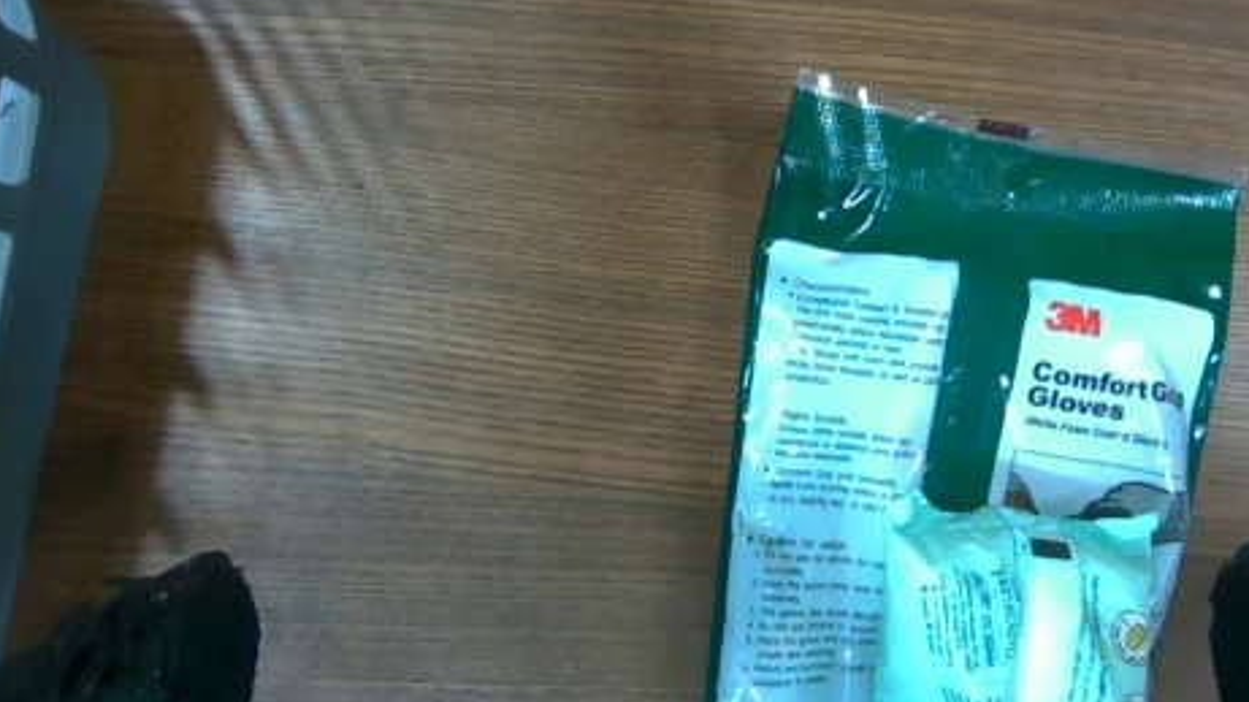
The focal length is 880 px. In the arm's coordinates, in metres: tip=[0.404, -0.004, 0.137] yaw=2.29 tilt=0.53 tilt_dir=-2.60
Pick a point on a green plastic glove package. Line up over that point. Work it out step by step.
Green plastic glove package: pixel (998, 264)
Where the gripper would land: (697, 447)
Gap right in the picture ≈ 0.078 m
Gap up in the picture ≈ 0.050 m
Picture right, in the arm's axes = (cos(yaw), sin(yaw)) = (cos(2.29), sin(2.29)) = (-0.659, 0.752)
Picture up, in the arm's axes = (-sin(yaw), cos(yaw)) = (-0.752, -0.659)
Move = gap right × picture right + gap up × picture up = 0.078 × (-0.659, 0.752) + 0.050 × (-0.752, -0.659) = (-0.089, 0.026) m
Target = tip + move = (0.404, -0.004) + (-0.089, 0.026) = (0.315, 0.022) m
Length of the move = √((-0.089)² + 0.026²) = 0.093 m
Lined up before moving (within 0.02 m)? 0.093 ≥ 0.02, so no
